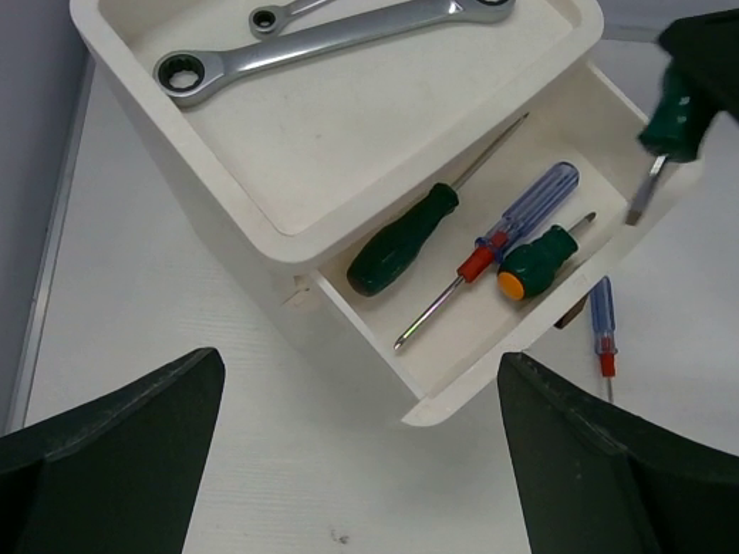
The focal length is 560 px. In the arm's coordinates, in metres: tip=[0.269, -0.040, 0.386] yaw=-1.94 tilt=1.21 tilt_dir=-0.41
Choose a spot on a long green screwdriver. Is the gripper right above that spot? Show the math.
Long green screwdriver: pixel (408, 237)
Going straight down, the gripper lands at: (333, 449)
Gap right in the picture: about 0.041 m
Gap up in the picture: about 0.121 m
Picture right, in the arm's axes = (cos(yaw), sin(yaw)) = (cos(-1.94), sin(-1.94)) = (-0.361, -0.933)
Picture up, in the arm's axes = (-sin(yaw), cos(yaw)) = (0.933, -0.361)
Move = gap right * picture right + gap up * picture up = 0.041 * (-0.361, -0.933) + 0.121 * (0.933, -0.361) = (0.098, -0.082) m
Goal = tip + move = (0.269, -0.040) + (0.098, -0.082) = (0.367, -0.122) m
Length of the move = sqrt(0.098^2 + (-0.082)^2) = 0.128 m
Lined up (within 0.02 m)? 0.128 >= 0.02, so no
